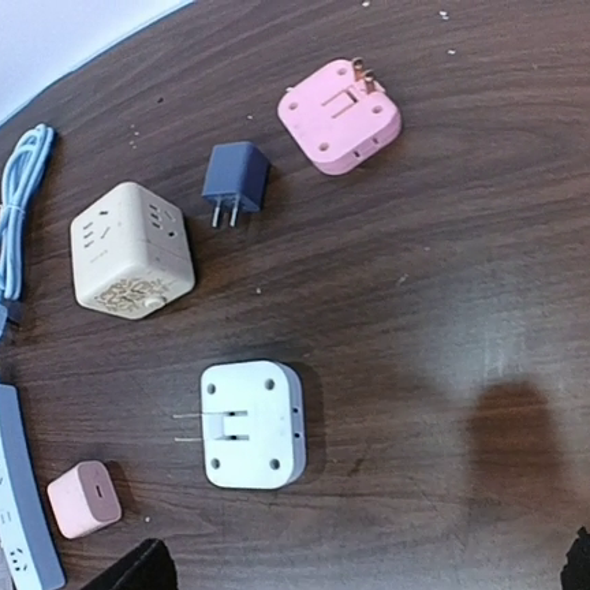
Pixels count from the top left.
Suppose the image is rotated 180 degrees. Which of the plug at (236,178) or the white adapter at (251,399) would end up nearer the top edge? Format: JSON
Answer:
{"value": "the white adapter"}
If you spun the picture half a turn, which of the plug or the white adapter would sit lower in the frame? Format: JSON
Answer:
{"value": "the plug"}
